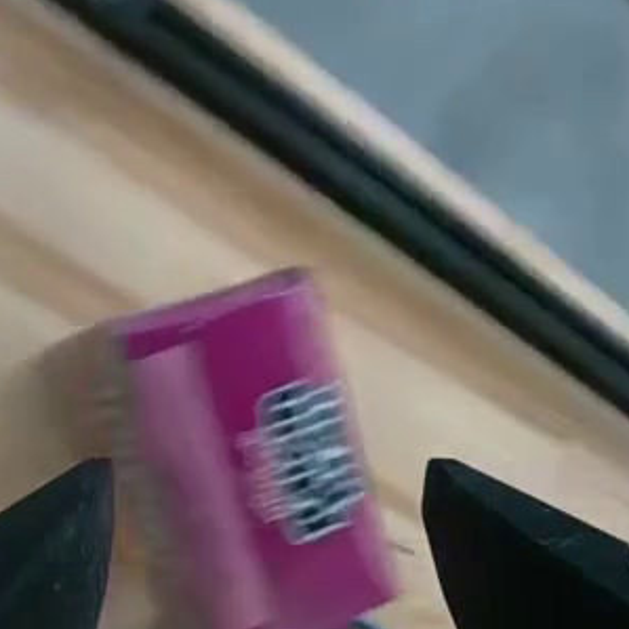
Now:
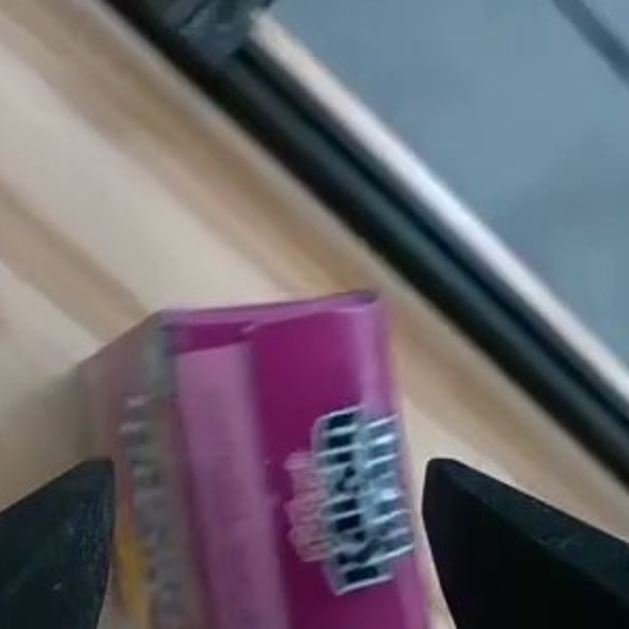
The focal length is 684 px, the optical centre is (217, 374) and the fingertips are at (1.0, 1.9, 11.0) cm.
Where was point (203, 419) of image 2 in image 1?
[163, 414]
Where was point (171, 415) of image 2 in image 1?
[136, 412]
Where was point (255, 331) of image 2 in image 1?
[200, 329]
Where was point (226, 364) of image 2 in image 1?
[177, 363]
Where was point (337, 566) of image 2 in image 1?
[296, 521]
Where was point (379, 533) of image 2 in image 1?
[330, 486]
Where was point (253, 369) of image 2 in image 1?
[202, 363]
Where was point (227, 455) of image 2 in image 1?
[187, 442]
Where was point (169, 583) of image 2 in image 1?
[157, 548]
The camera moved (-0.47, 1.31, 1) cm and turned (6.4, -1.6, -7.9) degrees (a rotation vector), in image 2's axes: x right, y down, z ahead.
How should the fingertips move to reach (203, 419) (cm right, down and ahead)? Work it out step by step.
Match in image 1: (163, 414)
Lens distortion: small
With the camera's turn undone = (163, 414) rotated by (-6.4, 1.6, 7.9) degrees = (171, 484)
Disparity in y = 484 - 419 = 65 px
Pixels from centre = 484 - 374 = 110 px
Depth = (focal length × move down - pixels from centre × move ahead) / disparity = (684 × 1.31 - 110 × 1) / 65 = (896.04 - 110) / 65 = 786.04 / 65 = 12.1 cm
Right of the camera = (x - centre x) × depth / focal length = (203 - 217) × 12.1 / 684 = -0.2 cm
Down from the camera = (y - centre y) × depth / focal length = (419 - 374) × 12.1 / 684 = 0.8 cm
Offset = (right, down, depth) - fingertips = (-0.2, 0.8, 12.1) - (1.0, 1.9, 11.0) = (-1.2, -1.1, 1.1) cm
Between the fingers? maybe
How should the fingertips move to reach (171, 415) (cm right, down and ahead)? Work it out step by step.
Match in image 1: (136, 412)
Lens distortion: small
With the camera's turn undone = (136, 412) rotated by (-6.4, 1.6, 7.9) degrees = (145, 479)
Disparity in y = 479 - 415 = 64 px
Pixels from centre = 479 - 374 = 105 px
Depth = (focal length × move down - pixels from centre × move ahead) / disparity = (684 × 1.31 - 105 × 1) / 64 = (896.04 - 105) / 64 = 791.04 / 64 = 12.4 cm
Right of the camera = (x - centre x) × depth / focal length = (171 - 217) × 12.4 / 684 = -0.8 cm
Down from the camera = (y - centre y) × depth / focal length = (415 - 374) × 12.4 / 684 = 0.7 cm
Offset = (right, down, depth) - fingertips = (-0.8, 0.7, 12.4) - (1.0, 1.9, 11.0) = (-1.8, -1.2, 1.4) cm
Between the fingers? no
